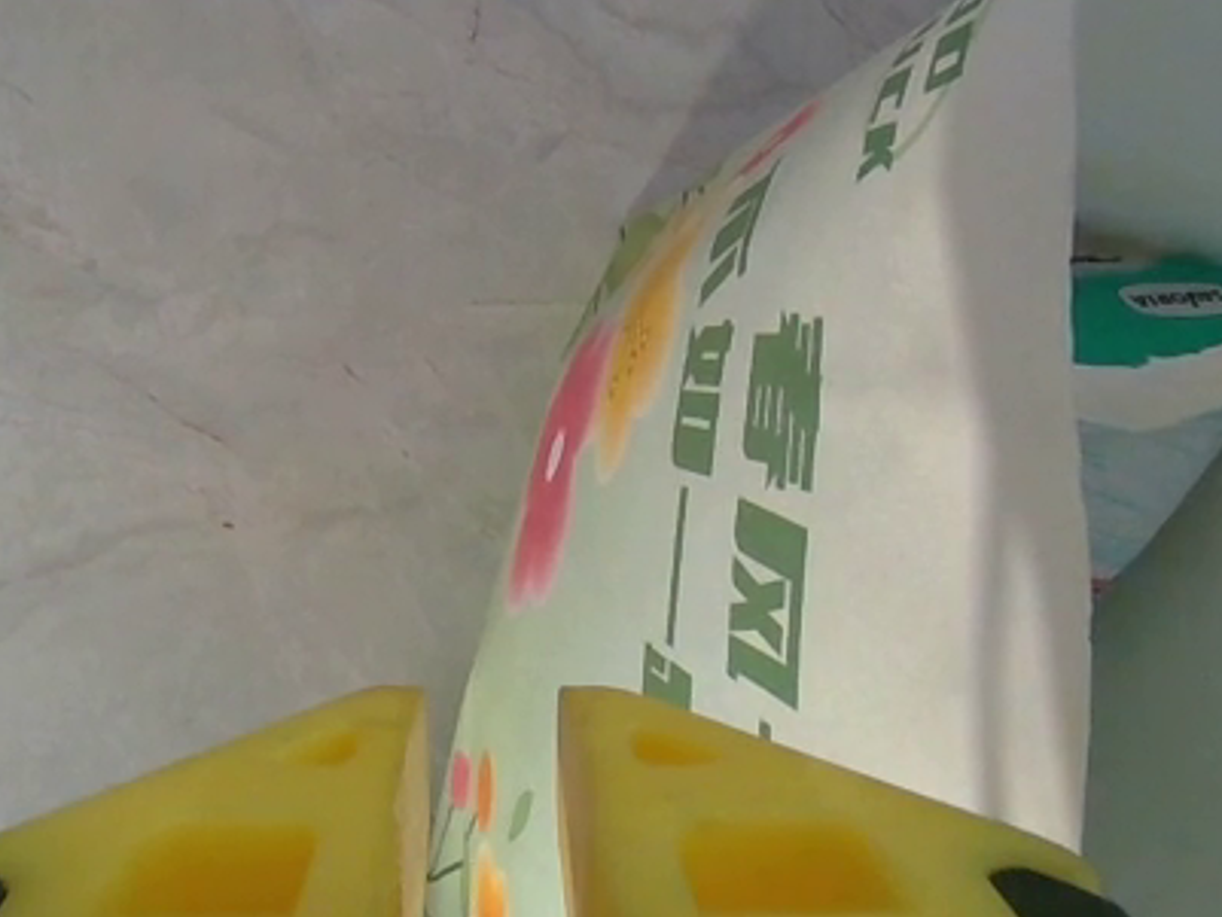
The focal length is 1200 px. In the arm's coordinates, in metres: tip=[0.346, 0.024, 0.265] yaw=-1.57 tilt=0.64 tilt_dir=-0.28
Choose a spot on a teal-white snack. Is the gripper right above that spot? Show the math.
Teal-white snack: at (1177, 309)
Where the gripper would land: (306, 565)
Error right in the image ≈ 0.153 m
Error up in the image ≈ 0.053 m
Image right, in the arm's axes = (cos(yaw), sin(yaw)) = (cos(-1.57), sin(-1.57)) = (0.001, -1.000)
Image up, in the arm's axes = (-sin(yaw), cos(yaw)) = (1.000, 0.001)
Move = error right × image right + error up × image up = 0.153 × (0.001, -1.000) + 0.053 × (1.000, 0.001) = (0.053, -0.153) m
Target = tip + move = (0.346, 0.024) + (0.053, -0.153) = (0.399, -0.129) m
Length of the move = √(0.053² + (-0.153)²) = 0.162 m
Lined up (within 0.02 m)? 0.162 ≥ 0.02, so no
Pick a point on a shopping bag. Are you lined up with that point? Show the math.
Shopping bag: at (839, 479)
Where the gripper would land: (306, 565)
Error right in the image ≈ 0.039 m
Error up in the image ≈ 0.021 m
Image right, in the arm's axes = (cos(yaw), sin(yaw)) = (cos(-1.57), sin(-1.57)) = (0.001, -1.000)
Image up, in the arm's axes = (-sin(yaw), cos(yaw)) = (1.000, 0.001)
Move = error right × image right + error up × image up = 0.039 × (0.001, -1.000) + 0.021 × (1.000, 0.001) = (0.021, -0.039) m
Target = tip + move = (0.346, 0.024) + (0.021, -0.039) = (0.367, -0.015) m
Length of the move = √(0.021² + (-0.039)²) = 0.044 m
Lined up (within 0.02 m)? 0.044 ≥ 0.02, so no
